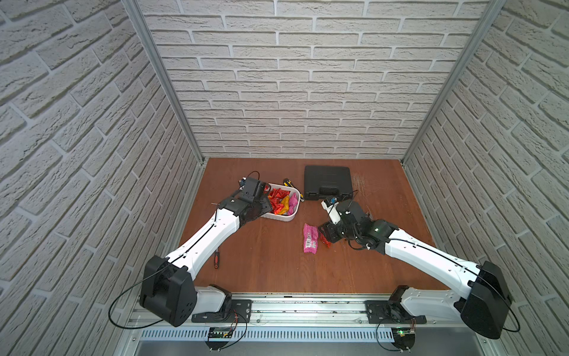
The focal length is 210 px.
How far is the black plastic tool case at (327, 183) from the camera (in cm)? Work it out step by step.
Physical size ~ 23.7 cm
Endpoints: (303, 183), (351, 183)
Apparent size = 351 - 303 = 48 px
Distance = focal length * physical size / apparent size = 210 * 23.7 / 48 = 103.7 cm
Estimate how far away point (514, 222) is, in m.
0.65
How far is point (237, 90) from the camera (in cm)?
96.4
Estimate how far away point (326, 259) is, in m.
0.89
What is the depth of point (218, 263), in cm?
86.8
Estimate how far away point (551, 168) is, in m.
0.55
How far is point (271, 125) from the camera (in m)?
1.09
